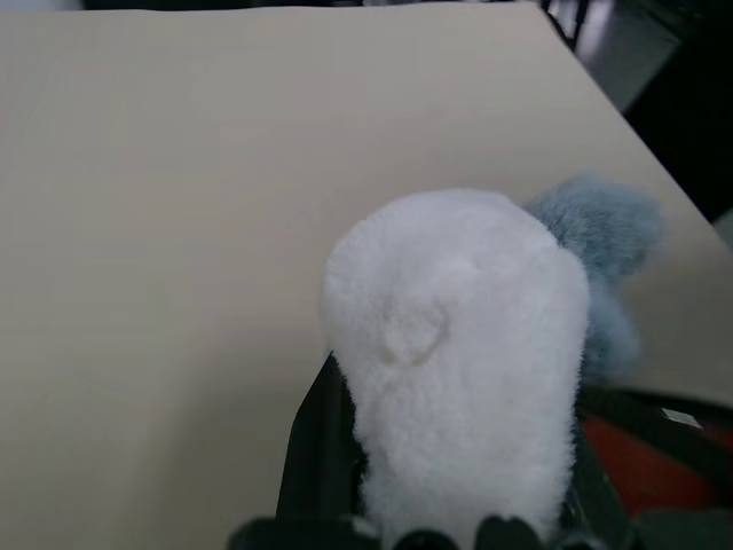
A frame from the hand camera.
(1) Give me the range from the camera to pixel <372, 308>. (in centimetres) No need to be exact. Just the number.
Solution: 7
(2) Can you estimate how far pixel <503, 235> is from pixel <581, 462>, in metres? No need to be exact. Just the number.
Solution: 0.03
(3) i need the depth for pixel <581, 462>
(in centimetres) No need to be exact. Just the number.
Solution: 6
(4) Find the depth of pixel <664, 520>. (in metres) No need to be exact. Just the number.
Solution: 0.05
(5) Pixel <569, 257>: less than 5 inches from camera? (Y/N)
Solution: Y
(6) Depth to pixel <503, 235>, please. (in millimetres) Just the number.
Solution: 66
